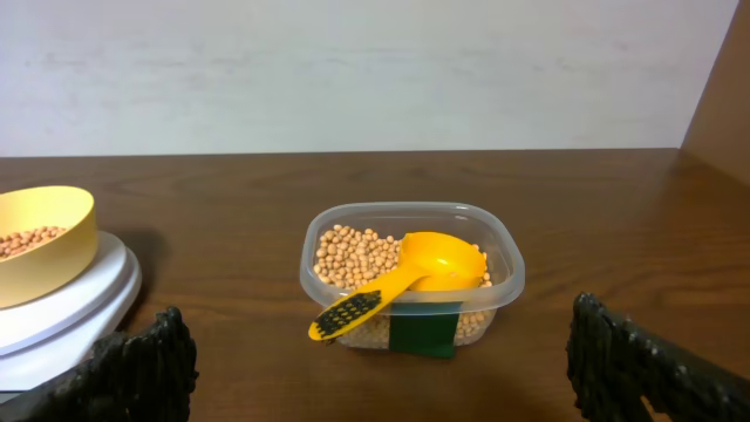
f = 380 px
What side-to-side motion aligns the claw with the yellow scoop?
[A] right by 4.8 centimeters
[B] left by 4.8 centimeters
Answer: A
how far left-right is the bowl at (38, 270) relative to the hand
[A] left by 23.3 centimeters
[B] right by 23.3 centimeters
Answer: A
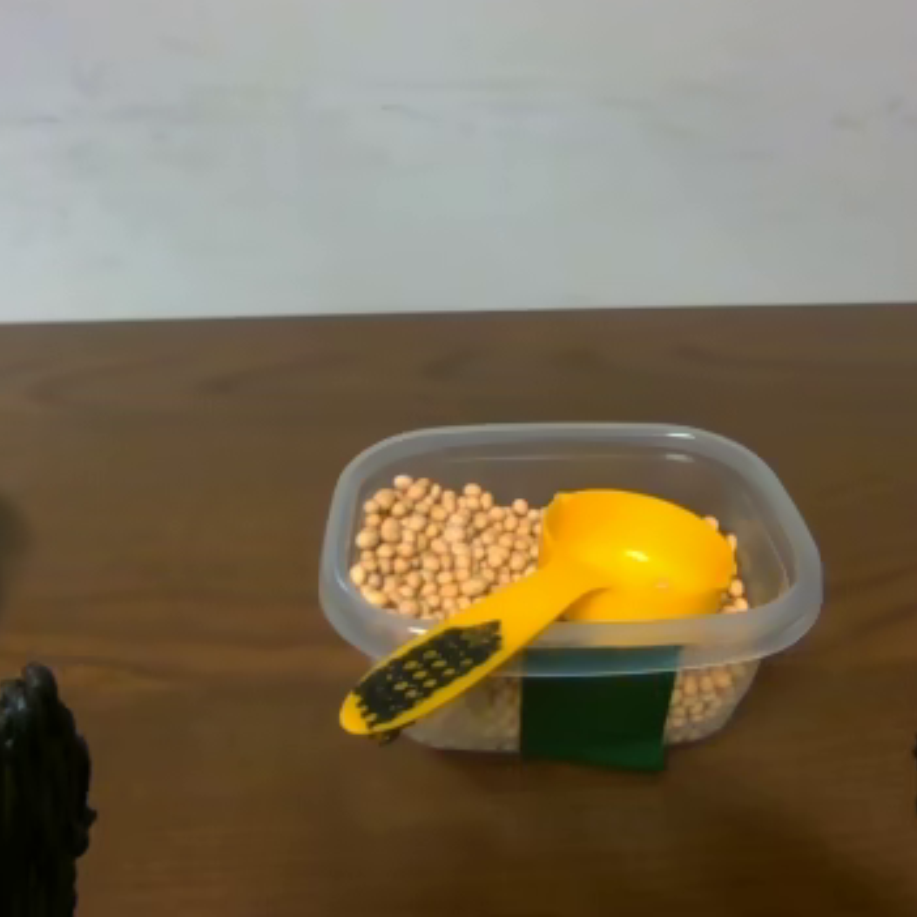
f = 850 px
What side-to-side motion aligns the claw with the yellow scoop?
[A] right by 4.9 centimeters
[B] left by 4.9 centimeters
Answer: A
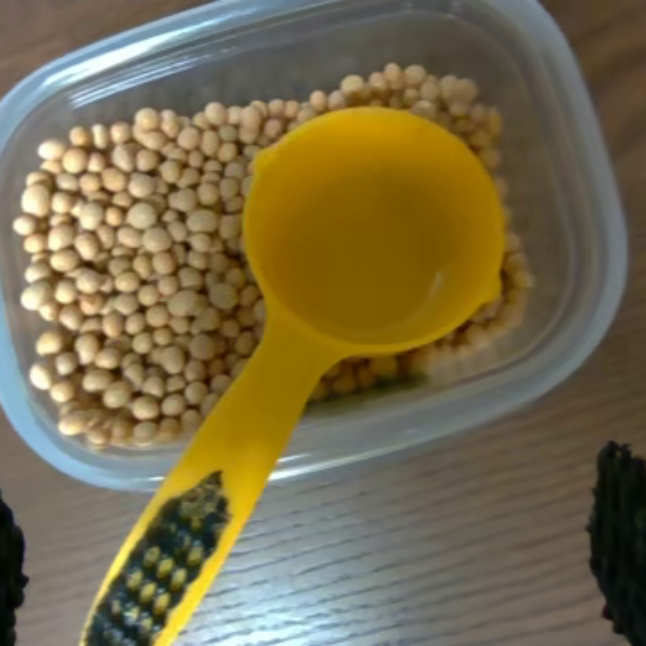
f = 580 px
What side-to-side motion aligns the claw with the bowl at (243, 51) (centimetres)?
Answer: left by 1.2 centimeters
